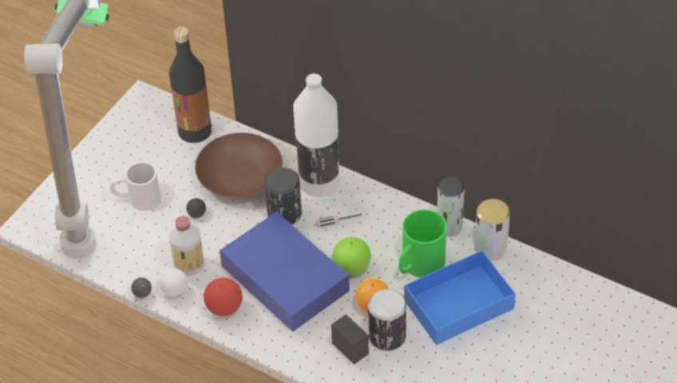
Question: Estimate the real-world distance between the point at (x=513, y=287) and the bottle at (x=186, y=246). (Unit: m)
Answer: They're about 0.66 metres apart.

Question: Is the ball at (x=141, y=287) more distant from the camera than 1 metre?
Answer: Yes

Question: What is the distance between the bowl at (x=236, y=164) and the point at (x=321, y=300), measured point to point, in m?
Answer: 0.44 metres or so.

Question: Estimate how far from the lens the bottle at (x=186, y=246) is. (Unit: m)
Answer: 3.22 metres or so.

